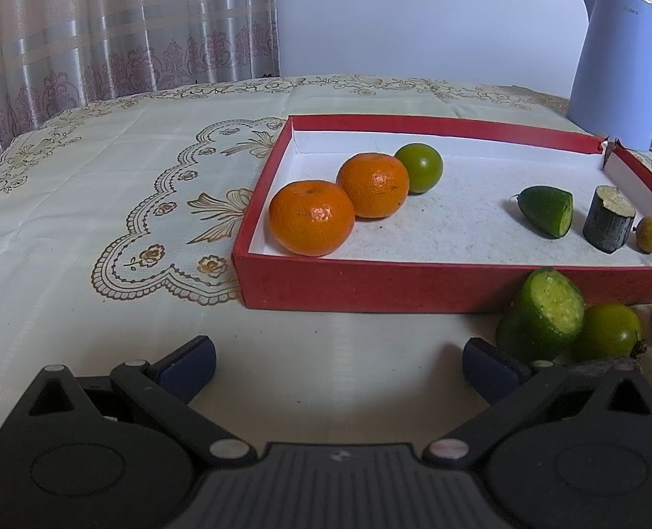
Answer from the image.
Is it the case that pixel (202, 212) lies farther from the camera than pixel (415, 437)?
Yes

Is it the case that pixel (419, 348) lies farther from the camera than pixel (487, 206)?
No

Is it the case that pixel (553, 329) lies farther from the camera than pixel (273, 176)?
No

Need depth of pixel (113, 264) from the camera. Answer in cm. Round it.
20

